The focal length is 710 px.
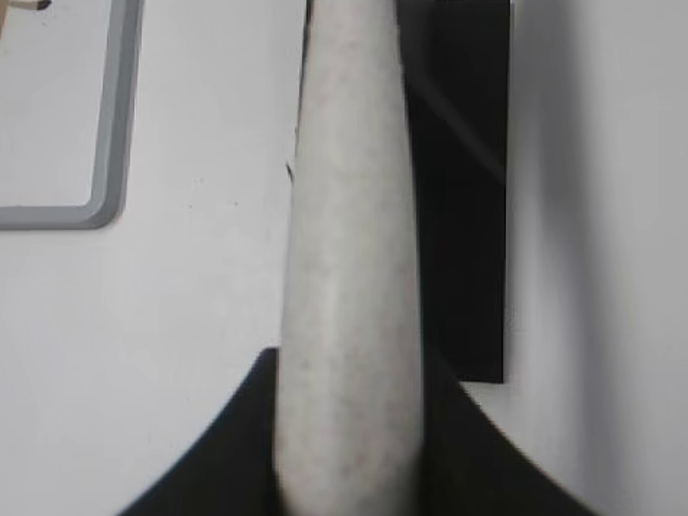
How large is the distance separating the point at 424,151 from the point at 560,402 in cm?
10.6

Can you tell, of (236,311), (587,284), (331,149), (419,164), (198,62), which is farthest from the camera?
(198,62)

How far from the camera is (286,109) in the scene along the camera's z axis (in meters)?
0.301

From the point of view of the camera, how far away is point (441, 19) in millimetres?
289

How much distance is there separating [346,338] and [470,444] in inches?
0.79

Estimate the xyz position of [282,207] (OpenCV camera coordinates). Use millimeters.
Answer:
(-25, -21, 294)

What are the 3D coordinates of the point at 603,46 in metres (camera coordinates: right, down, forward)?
(0.101, -0.083, 0.277)

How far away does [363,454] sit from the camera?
8.6 cm

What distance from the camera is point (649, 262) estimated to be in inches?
10.20

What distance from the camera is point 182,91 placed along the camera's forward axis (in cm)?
31.3

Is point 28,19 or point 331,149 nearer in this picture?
point 331,149

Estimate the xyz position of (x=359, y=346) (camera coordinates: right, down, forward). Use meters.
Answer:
(0.002, 0.011, 0.089)

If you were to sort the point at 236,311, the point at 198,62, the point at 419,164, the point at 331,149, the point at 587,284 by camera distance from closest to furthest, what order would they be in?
the point at 331,149
the point at 419,164
the point at 587,284
the point at 236,311
the point at 198,62

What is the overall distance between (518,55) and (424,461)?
228 millimetres

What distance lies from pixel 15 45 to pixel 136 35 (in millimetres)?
57

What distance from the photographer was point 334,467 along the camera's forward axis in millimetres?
86

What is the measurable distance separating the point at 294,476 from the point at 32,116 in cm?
28.2

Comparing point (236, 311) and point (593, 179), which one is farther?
point (236, 311)

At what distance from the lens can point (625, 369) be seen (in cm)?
25.5

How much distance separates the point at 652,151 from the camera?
0.266 meters

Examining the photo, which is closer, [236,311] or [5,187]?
[236,311]

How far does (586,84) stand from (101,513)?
0.256 metres

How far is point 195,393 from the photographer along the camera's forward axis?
28.8 cm
